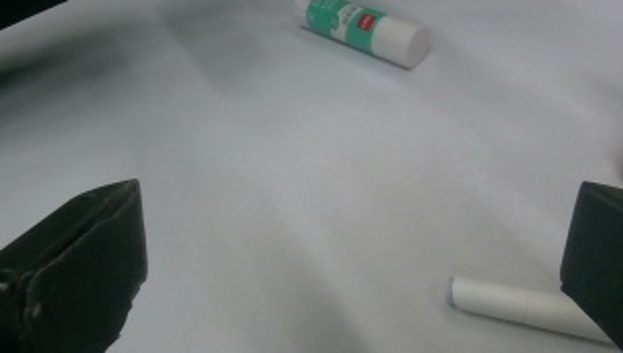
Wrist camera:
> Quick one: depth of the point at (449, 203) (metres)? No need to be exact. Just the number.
0.20
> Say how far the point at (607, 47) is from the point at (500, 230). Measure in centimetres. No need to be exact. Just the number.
14
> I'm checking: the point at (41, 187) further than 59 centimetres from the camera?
no
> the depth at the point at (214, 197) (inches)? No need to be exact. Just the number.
9
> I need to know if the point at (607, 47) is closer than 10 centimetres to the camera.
no
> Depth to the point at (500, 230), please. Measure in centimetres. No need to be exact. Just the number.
19
